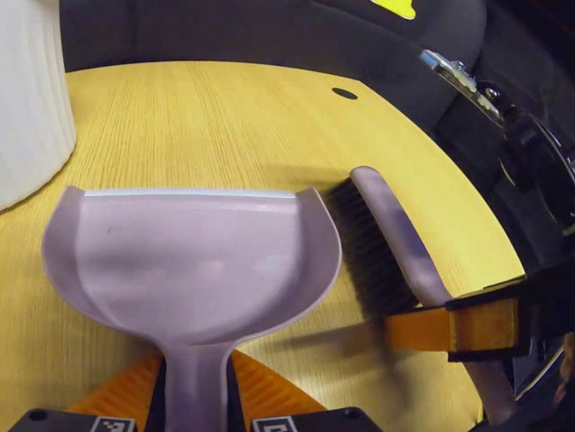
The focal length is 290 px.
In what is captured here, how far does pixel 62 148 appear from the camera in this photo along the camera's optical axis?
18.0 cm

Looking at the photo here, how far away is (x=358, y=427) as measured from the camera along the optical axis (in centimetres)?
6.9

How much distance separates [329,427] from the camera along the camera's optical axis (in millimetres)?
70

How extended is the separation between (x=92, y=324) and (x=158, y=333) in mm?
43

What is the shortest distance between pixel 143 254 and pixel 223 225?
0.182 feet

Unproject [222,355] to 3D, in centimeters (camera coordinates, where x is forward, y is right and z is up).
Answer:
(11.2, -2.5, -7.0)

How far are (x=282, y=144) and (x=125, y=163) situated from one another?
16.0 cm

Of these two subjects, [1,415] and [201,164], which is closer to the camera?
[1,415]

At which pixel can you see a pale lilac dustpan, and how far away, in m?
[194,256], 0.168 m

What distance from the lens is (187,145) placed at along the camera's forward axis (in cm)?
25.9

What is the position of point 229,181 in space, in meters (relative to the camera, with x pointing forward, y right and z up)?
(0.239, -0.047, 0.034)

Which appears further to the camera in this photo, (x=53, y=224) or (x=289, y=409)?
(x=53, y=224)

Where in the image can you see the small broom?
(394, 230)

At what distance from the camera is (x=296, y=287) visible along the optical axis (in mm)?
172

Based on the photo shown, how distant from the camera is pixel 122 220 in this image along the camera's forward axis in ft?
0.528

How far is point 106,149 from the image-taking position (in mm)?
228

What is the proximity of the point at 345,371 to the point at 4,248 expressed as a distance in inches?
10.30

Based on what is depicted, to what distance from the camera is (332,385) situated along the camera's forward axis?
150 millimetres

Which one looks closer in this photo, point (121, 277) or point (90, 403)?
point (90, 403)
